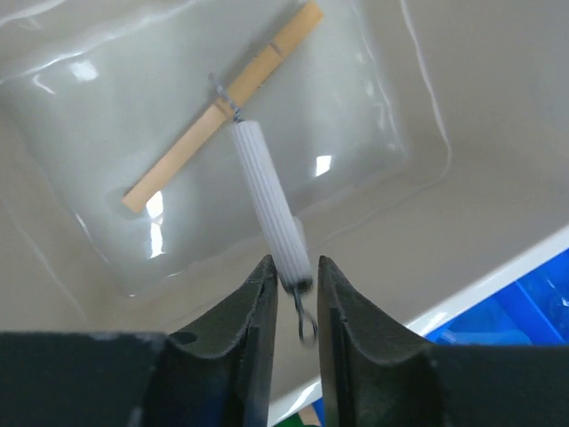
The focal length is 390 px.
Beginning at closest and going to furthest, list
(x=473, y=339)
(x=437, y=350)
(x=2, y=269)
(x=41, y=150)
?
(x=437, y=350), (x=2, y=269), (x=41, y=150), (x=473, y=339)

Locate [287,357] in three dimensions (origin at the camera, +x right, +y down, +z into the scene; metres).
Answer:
(0.002, 0.062, 0.164)

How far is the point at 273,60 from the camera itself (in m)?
0.246

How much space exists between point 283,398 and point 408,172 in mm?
197

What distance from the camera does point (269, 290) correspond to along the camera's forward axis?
0.109 m

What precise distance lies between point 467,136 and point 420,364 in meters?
0.233

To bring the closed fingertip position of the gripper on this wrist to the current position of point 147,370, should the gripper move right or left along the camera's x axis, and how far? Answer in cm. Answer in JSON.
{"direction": "left", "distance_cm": 1.7}

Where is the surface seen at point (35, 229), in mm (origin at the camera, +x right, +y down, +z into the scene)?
(-140, 9, 221)

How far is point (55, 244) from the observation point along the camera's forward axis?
9.18 inches

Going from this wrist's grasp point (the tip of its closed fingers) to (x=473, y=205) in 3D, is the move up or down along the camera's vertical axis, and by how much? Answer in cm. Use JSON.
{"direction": "up", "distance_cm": 2.3}

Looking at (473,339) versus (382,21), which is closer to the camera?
(382,21)

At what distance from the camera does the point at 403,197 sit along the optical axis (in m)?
0.259

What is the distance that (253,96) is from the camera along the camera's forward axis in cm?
26.1

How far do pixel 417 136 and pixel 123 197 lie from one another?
0.690 feet

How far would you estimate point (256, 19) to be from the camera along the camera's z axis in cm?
25.2

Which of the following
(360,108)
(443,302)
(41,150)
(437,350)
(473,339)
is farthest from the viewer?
(473,339)

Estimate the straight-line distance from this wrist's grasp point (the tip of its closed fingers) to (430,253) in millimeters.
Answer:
80

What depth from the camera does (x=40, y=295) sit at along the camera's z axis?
20.0 cm

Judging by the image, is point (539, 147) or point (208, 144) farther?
point (208, 144)

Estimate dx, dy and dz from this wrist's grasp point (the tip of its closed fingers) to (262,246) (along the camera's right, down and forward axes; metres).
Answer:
(-0.020, 0.005, 0.126)

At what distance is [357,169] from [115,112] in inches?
6.69

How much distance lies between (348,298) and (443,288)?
85mm

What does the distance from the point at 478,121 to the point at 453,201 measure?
0.162ft

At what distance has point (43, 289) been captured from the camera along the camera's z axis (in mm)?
205

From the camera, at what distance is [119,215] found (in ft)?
0.845

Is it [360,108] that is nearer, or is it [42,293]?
[42,293]

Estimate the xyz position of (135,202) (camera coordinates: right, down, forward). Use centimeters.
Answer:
(-9.8, -0.7, 25.7)
